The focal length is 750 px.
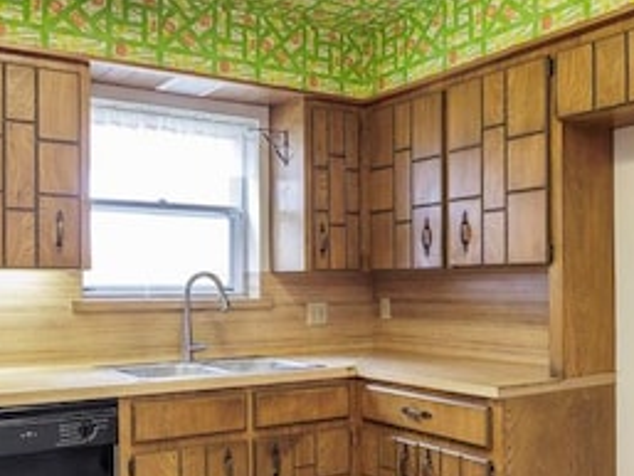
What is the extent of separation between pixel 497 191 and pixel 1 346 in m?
2.14

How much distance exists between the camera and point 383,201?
373 centimetres

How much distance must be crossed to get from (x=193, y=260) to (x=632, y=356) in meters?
2.00

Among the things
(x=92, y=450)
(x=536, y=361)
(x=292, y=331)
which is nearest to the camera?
(x=92, y=450)

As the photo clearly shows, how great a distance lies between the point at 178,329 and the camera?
348cm

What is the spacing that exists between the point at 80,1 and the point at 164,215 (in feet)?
3.35

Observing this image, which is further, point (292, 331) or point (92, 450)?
point (292, 331)

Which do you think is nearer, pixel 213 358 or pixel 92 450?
pixel 92 450

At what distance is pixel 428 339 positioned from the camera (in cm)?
377

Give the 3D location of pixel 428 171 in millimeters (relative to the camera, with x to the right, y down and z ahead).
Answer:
(494, -294, 3459)

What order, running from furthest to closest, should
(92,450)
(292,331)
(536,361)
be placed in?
(292,331) > (536,361) > (92,450)

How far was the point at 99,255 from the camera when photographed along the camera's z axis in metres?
3.37

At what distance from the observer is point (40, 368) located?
10.1 ft

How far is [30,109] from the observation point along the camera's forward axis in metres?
2.92

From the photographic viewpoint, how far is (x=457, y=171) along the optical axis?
10.8ft

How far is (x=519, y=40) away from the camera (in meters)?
3.11

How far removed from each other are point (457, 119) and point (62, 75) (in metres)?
1.66

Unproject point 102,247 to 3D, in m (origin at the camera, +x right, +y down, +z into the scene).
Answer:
(-0.99, 0.05, 3.38)

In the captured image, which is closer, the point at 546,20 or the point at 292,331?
the point at 546,20

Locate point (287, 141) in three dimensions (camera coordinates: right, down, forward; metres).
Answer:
(-0.16, -0.48, 3.81)

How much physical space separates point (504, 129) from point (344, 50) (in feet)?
3.73

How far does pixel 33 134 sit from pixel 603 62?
214cm

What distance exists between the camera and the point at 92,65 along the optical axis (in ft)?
10.4
